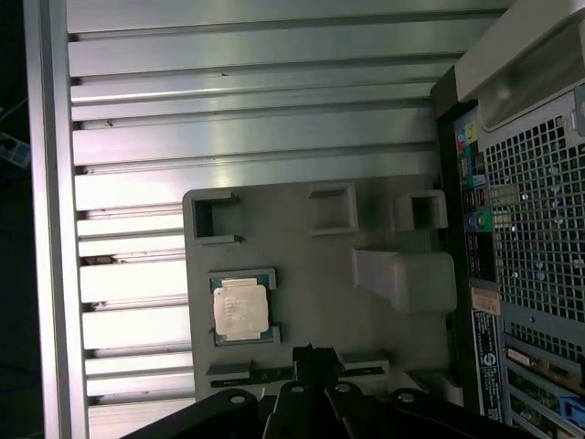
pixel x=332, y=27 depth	32cm
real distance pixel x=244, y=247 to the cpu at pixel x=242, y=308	5cm
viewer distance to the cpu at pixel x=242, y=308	29cm
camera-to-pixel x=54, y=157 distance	31cm
